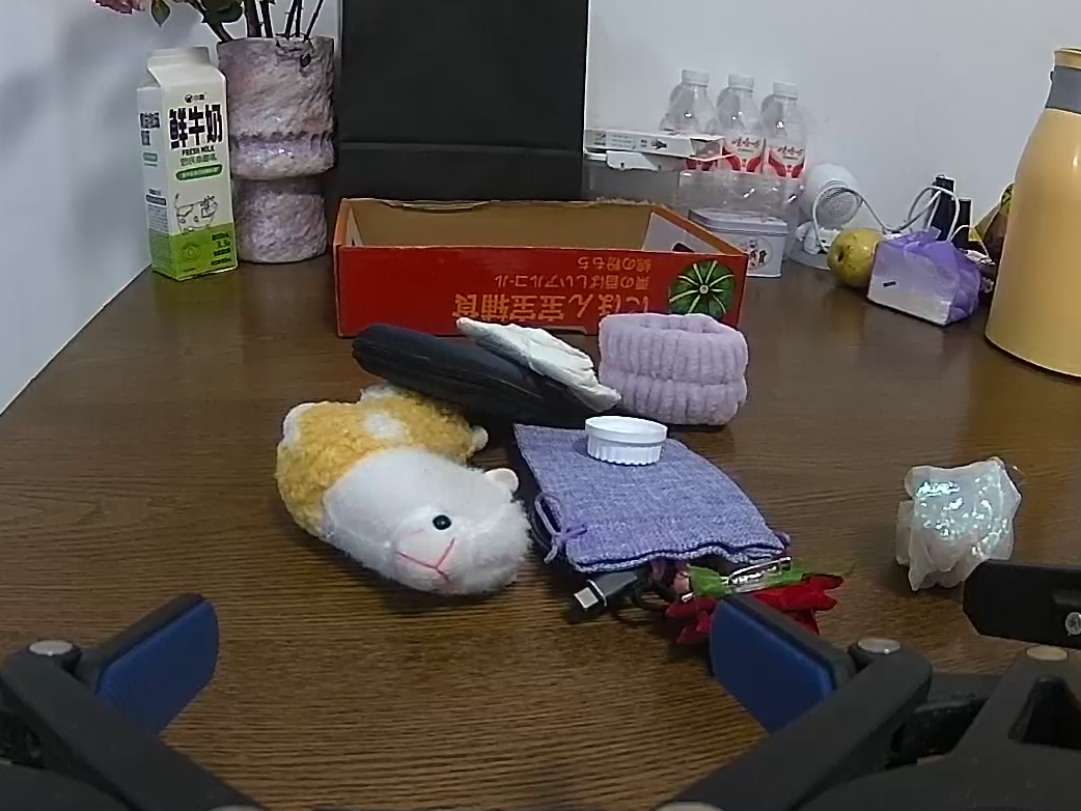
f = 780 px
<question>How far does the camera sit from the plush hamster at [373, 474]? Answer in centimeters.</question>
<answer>30.0 centimeters.</answer>
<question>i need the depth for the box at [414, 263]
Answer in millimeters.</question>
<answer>559 millimeters.</answer>
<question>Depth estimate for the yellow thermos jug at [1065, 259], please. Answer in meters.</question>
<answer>0.544 meters.</answer>
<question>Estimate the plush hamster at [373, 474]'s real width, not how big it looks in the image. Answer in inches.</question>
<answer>4.4 inches.</answer>
